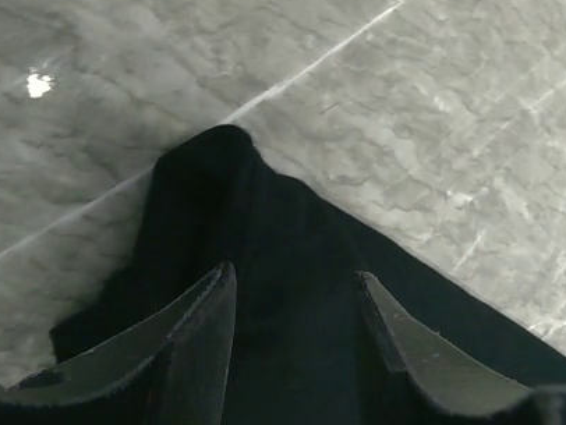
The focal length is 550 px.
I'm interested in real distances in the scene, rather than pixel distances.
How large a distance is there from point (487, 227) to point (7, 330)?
8.31 inches

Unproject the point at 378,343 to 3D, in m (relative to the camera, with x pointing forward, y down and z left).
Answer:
(0.093, 0.023, -0.017)

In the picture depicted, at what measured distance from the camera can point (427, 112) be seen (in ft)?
0.76

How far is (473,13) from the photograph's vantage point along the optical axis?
22.9 centimetres

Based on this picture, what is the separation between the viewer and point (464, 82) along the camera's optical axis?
0.24m

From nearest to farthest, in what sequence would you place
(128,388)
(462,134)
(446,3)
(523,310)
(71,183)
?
(128,388) < (71,183) < (446,3) < (462,134) < (523,310)

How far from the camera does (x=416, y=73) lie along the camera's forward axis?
0.730 feet

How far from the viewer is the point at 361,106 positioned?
0.703 ft

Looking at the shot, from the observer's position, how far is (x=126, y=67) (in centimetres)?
17.0

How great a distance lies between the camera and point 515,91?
0.829ft

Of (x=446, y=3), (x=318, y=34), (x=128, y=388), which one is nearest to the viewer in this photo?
(x=128, y=388)

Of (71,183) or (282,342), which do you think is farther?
(282,342)

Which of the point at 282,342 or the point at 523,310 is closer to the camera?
the point at 282,342

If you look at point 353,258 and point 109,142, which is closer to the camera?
point 109,142

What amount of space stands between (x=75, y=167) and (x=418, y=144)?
0.452 feet

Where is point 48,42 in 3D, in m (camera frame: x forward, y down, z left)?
(0.159, -0.048, 0.067)

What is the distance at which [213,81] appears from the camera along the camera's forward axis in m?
0.18

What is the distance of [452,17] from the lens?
224 millimetres

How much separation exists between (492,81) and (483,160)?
3.7cm

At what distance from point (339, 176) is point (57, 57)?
0.11 meters

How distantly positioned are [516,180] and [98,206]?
0.20 m

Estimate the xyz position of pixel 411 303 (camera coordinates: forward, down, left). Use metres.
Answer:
(0.254, 0.043, -0.061)

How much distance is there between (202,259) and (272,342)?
0.160 feet
